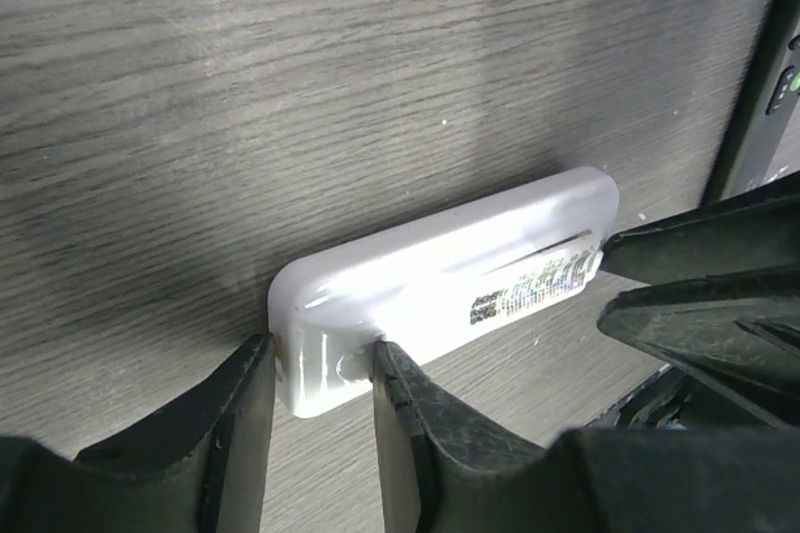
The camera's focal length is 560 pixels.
Q1. The remote seen at (758, 100): still ahead of the fingertips after they advance 8 centimeters in the direction they face? (Y/N)
A1. Y.

Q2. How far to the left or right of where the gripper is pointing is the remote seen at (758, 100)? Tell me briefly.
A2. About 19.6 centimeters right, I think.

